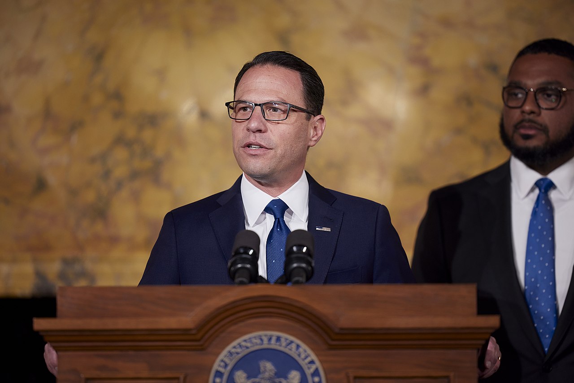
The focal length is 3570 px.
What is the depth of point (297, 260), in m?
5.953
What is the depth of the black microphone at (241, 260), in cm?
596.4
